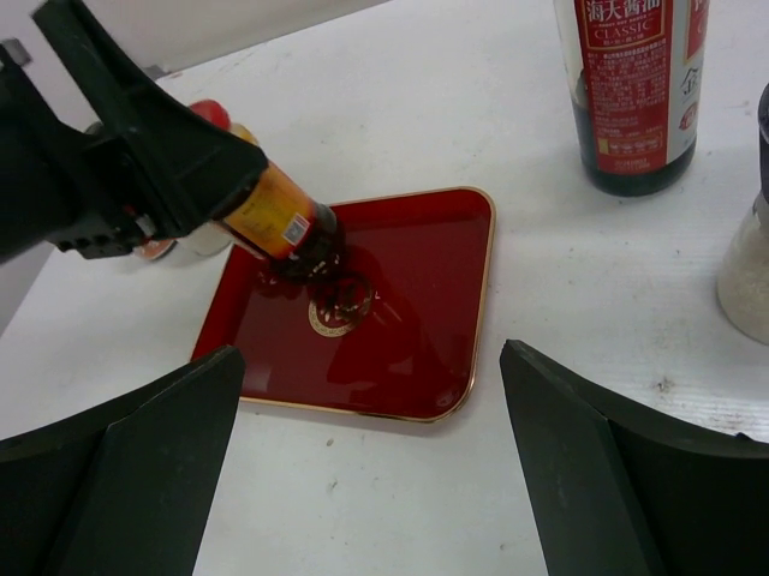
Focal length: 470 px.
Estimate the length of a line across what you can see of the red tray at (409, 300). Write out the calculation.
Physical span ~ 16.5 cm
Edges: (329, 410), (354, 201)
Apparent span = sqrt((354 - 329)**2 + (410 - 201)**2) = 210 px
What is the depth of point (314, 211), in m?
0.32
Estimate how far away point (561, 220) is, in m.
0.31
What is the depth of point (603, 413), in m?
0.09
